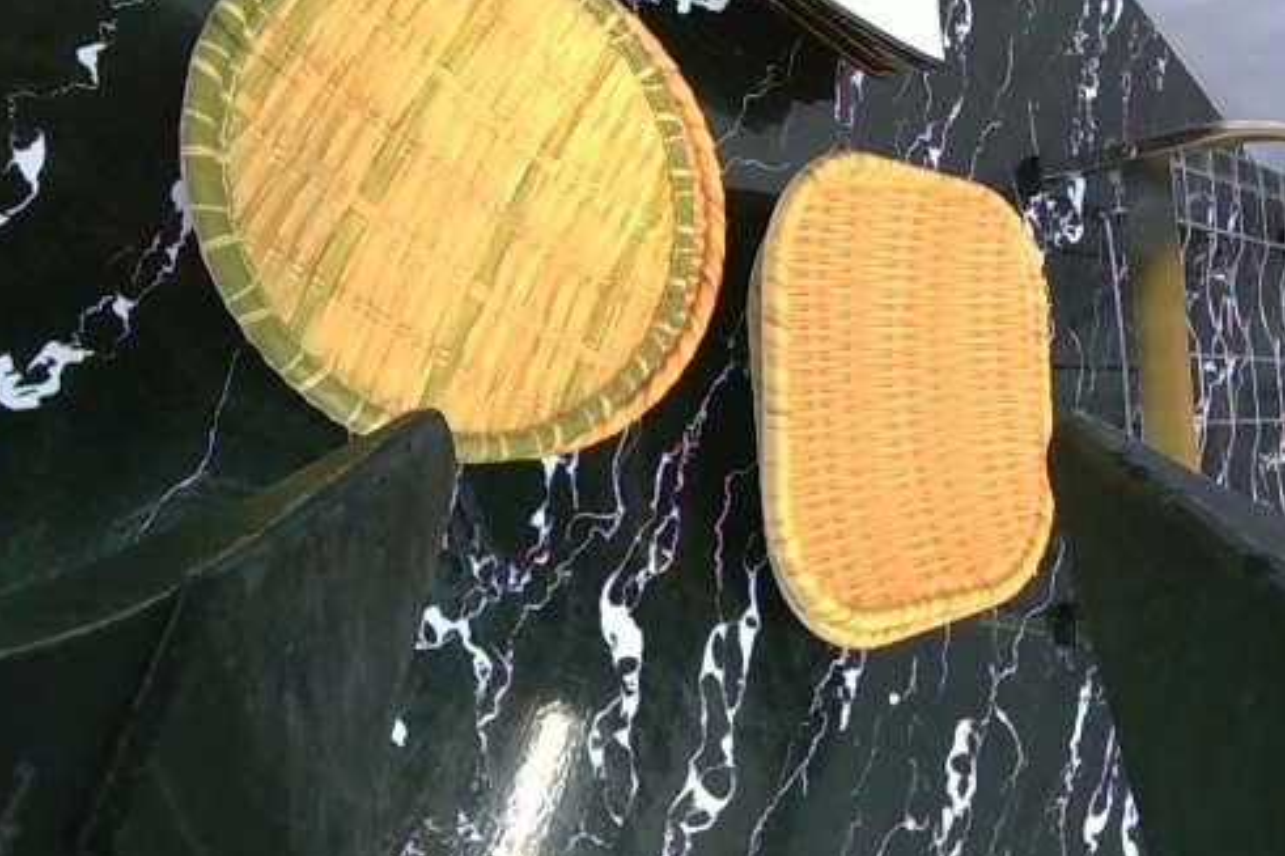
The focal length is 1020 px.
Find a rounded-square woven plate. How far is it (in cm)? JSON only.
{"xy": [898, 286], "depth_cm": 47.0}
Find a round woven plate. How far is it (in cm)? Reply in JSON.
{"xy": [456, 174], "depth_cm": 33.4}
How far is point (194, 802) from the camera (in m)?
0.079
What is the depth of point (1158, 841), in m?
0.109
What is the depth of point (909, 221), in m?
0.468
